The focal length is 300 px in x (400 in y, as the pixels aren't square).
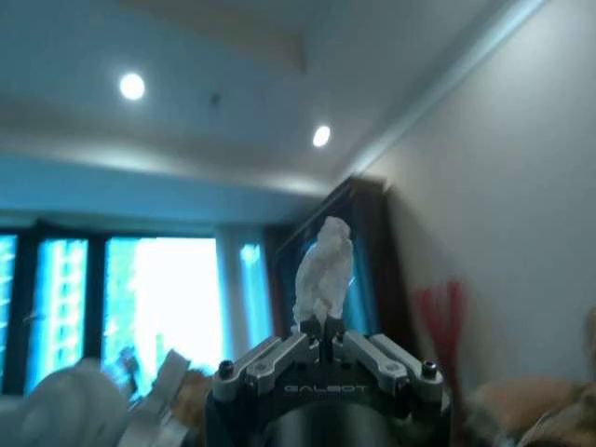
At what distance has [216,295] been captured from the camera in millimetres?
3106
